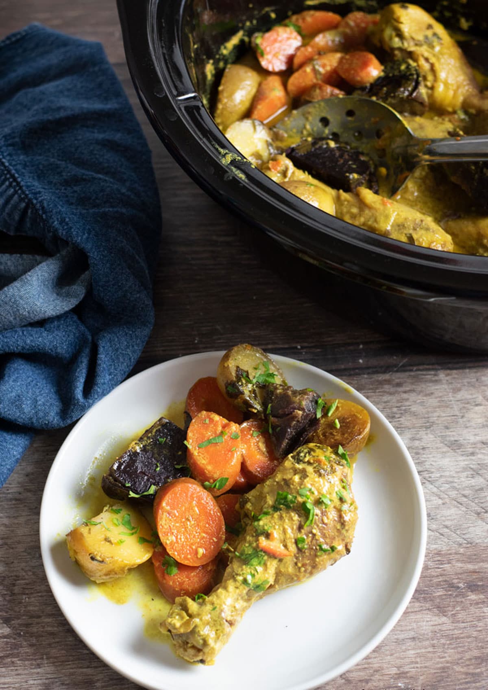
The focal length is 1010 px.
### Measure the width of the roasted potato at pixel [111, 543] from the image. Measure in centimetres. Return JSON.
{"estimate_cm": 4.2}

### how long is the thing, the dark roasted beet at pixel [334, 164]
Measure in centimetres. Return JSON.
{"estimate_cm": 5.4}

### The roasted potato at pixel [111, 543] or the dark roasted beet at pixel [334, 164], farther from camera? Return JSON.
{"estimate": "dark roasted beet"}

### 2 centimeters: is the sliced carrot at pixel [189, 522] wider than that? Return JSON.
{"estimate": true}

